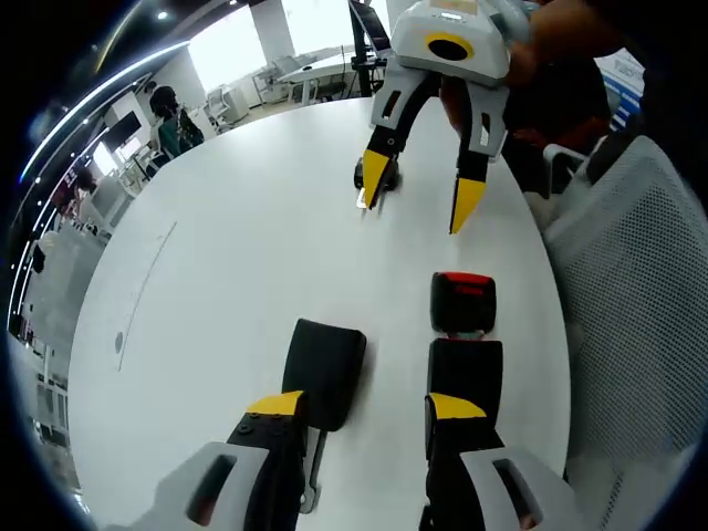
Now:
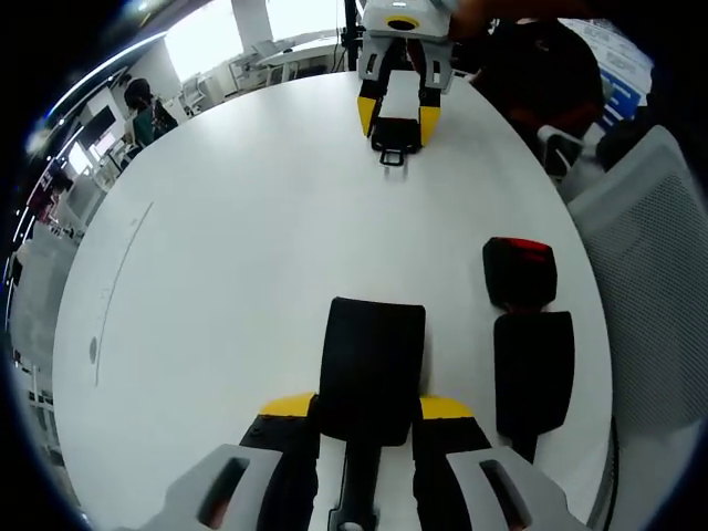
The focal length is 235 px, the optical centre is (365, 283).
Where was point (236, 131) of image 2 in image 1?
[253, 157]
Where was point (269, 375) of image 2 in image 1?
[256, 365]
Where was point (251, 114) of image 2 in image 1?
[270, 140]
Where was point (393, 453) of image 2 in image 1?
[332, 438]
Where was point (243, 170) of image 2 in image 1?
[255, 200]
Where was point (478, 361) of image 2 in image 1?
[413, 375]
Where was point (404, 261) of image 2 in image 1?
[365, 288]
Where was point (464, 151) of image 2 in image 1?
[444, 184]
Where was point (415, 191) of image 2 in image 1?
[387, 227]
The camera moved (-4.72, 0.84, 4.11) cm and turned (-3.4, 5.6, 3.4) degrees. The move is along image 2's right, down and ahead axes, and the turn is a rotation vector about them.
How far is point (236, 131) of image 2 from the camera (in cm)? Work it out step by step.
In image 1: (253, 157)
Lens distortion: too large to triangulate
Estimated depth ≈ 29.4 cm
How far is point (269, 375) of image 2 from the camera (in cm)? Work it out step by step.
In image 1: (256, 365)
Lens distortion: too large to triangulate
Estimated depth ≈ 13.4 cm
